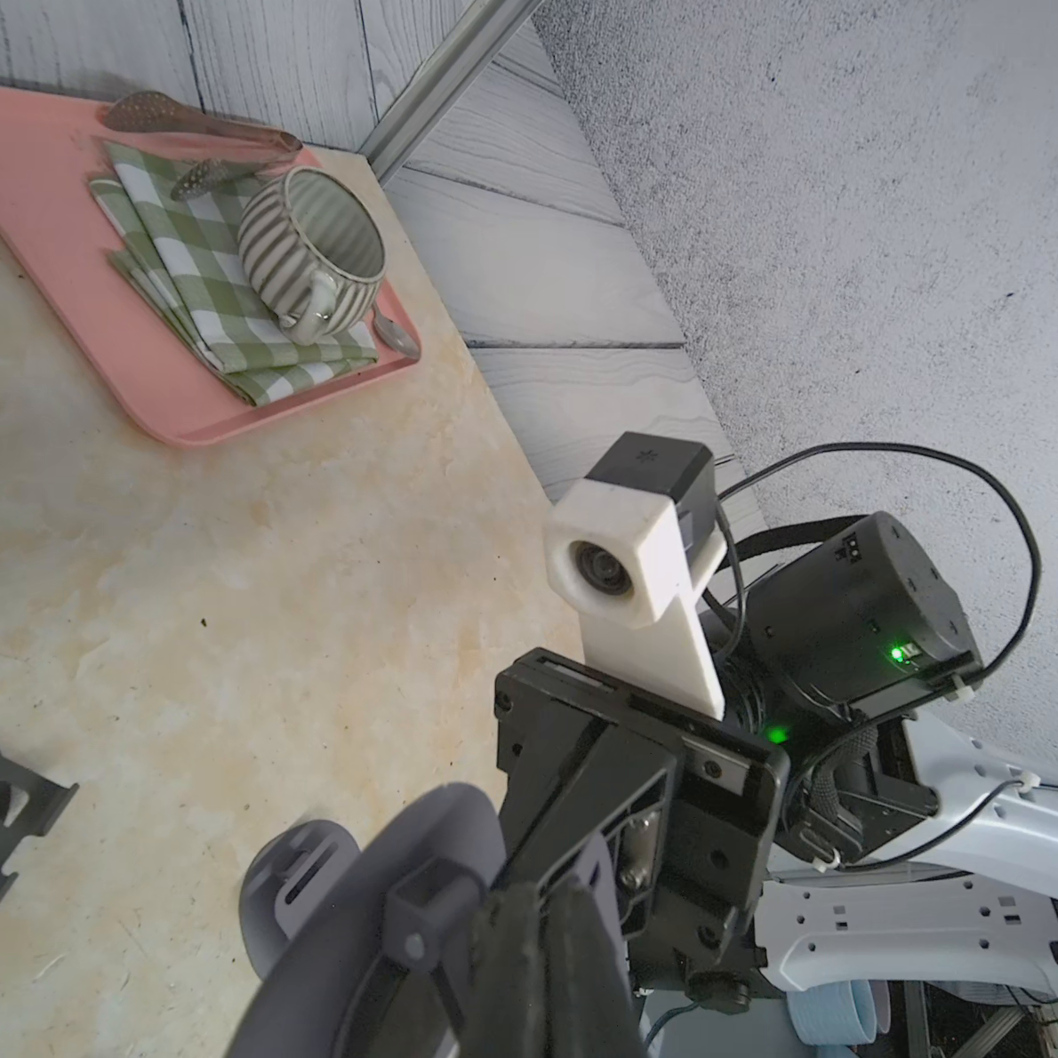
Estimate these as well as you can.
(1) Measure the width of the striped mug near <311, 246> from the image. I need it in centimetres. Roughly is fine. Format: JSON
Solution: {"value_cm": 11}
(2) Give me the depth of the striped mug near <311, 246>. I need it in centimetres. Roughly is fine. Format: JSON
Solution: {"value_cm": 41}
